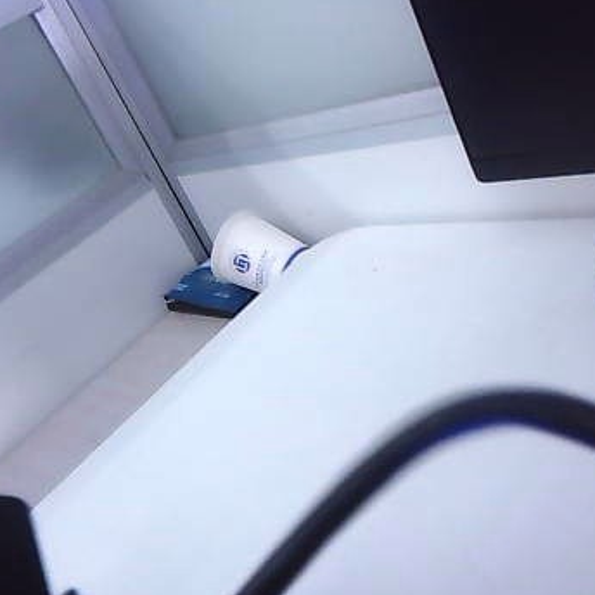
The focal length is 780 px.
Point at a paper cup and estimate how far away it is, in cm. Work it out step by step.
Position in the image: (251, 255)
Edges: (237, 283), (270, 225)
Size in pixels = sqrt((270 - 237)^2 + (283 - 225)^2) = 67 px
Actual size: about 6.3 cm
Depth = focal length * actual size / size in pixels = 780 * 6.3 / 67 = 73.3 cm
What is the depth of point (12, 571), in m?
0.12
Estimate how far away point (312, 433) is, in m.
0.47
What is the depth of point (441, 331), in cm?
49.7
